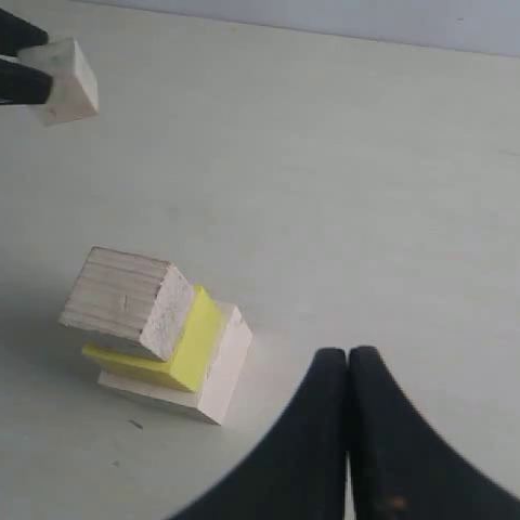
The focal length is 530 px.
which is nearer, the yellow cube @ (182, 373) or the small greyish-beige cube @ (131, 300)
small greyish-beige cube

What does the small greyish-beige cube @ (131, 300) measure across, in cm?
6.7

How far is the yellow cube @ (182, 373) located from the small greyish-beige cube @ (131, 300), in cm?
7.7

